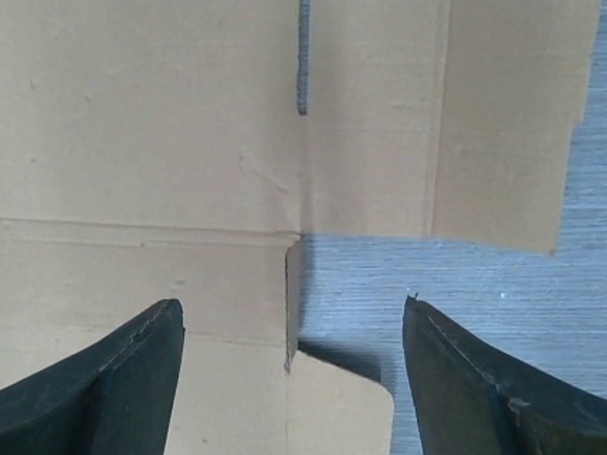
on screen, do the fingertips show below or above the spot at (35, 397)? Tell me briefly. In the 2D image, the fingertips are above the spot at (35, 397).
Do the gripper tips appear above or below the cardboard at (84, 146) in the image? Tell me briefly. The gripper tips appear below the cardboard at (84, 146) in the image.
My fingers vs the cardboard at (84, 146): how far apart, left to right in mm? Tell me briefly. Looks like 108mm left.
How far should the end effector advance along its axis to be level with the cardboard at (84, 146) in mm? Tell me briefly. Looks like 142mm.
